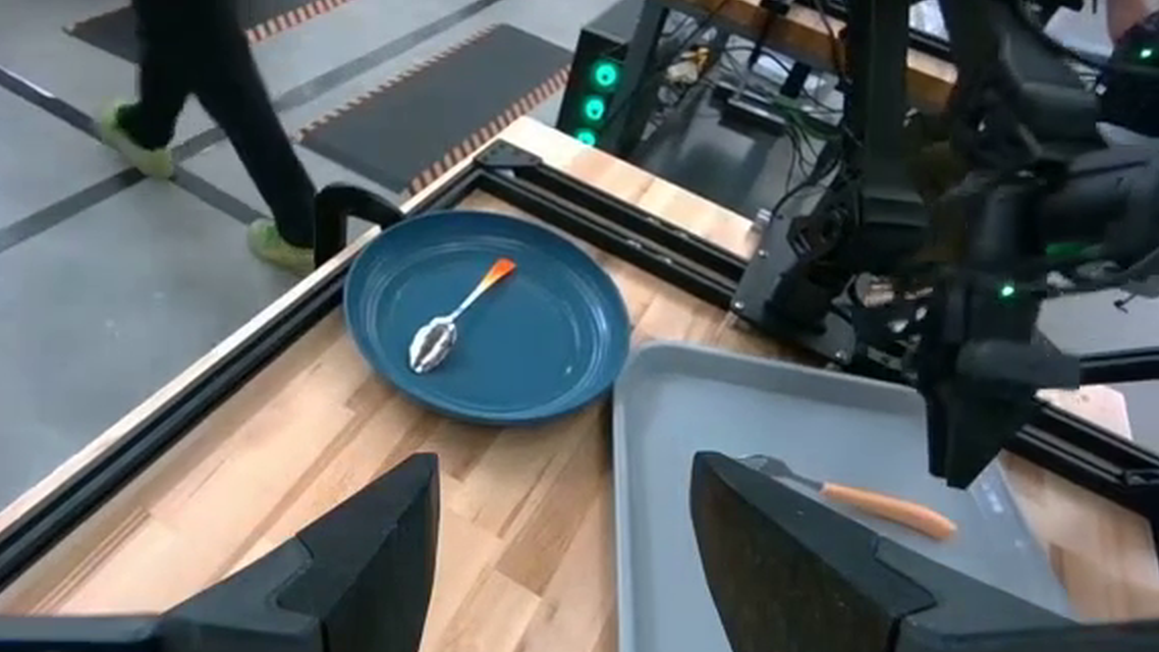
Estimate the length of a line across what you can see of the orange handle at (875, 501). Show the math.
Real size ≈ 10.6 cm
Edges: (826, 483), (954, 531)
Size in the image = √((954 − 826)² + (531 − 483)²) = 137 px
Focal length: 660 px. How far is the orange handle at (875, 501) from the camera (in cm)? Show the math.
Distance = focal length × real size ÷ size in the image = 660 × 10.6 ÷ 137 = 51.1 cm
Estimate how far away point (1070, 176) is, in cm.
39.5
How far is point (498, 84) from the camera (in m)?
2.838
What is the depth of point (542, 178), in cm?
75.7
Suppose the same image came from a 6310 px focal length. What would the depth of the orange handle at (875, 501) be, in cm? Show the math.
Distance = focal length × real size ÷ size in the image = 6310 × 10.6 ÷ 137 = 488.2 cm
